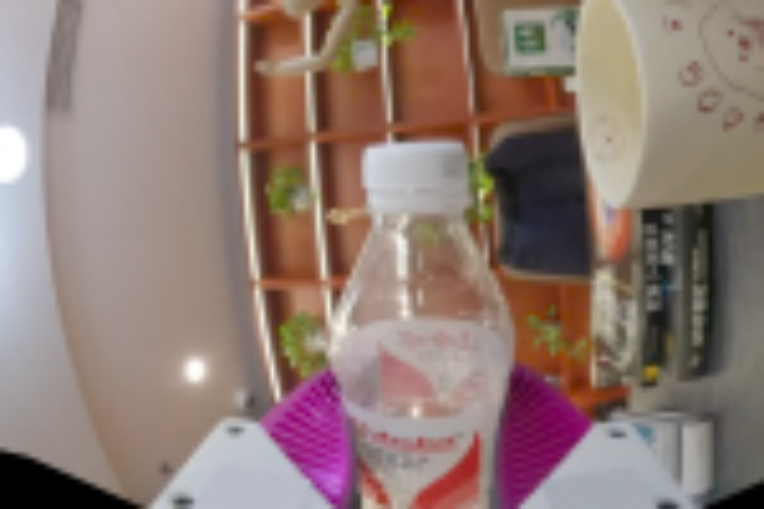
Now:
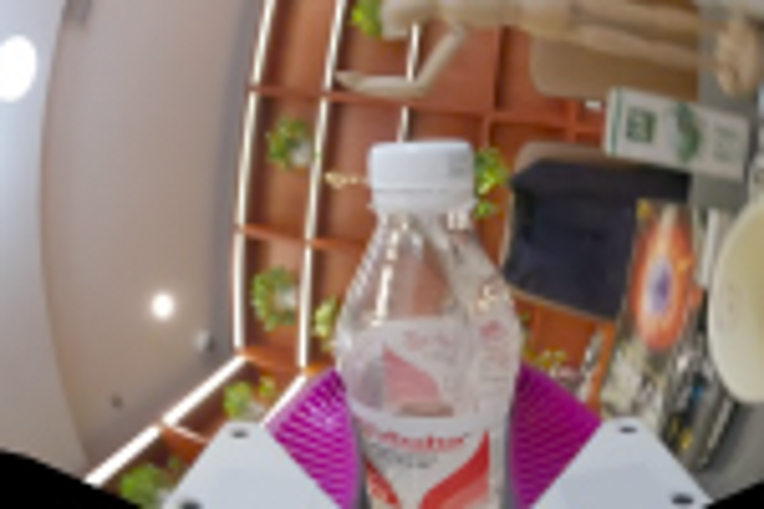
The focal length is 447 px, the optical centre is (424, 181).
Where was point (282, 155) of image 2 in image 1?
[283, 204]
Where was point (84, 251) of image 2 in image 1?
[107, 326]
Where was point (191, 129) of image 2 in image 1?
[190, 195]
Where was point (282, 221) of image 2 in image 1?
[297, 268]
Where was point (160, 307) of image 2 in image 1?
[193, 371]
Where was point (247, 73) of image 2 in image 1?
[234, 132]
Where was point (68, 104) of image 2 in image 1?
[66, 187]
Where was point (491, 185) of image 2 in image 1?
[488, 188]
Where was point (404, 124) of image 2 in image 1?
hidden
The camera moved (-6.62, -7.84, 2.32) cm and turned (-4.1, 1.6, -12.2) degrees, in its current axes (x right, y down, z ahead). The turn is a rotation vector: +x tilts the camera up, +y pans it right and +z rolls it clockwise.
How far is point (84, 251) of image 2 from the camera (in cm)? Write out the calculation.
Same point in image 1: (107, 326)
Lens distortion: too large to triangulate
Estimated depth ≈ 140.0 cm
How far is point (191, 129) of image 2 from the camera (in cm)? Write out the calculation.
Same point in image 1: (190, 195)
Lens distortion: too large to triangulate
Estimated depth ≈ 207.1 cm
